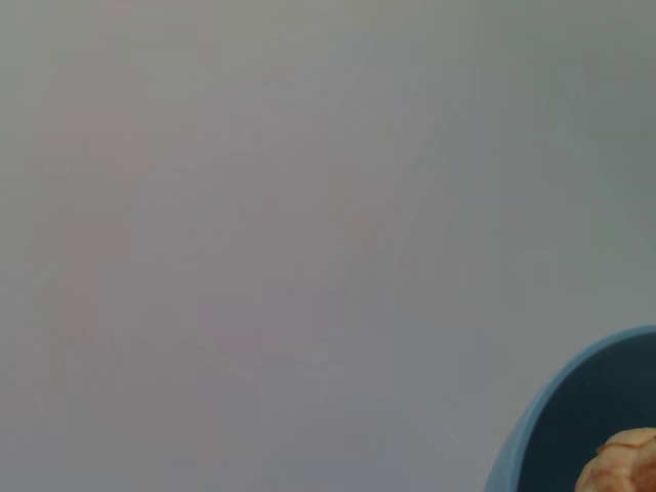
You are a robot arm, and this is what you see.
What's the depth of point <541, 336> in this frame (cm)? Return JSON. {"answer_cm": 47.3}
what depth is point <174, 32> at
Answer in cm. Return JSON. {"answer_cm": 43.7}
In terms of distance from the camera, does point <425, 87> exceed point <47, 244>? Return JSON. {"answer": true}
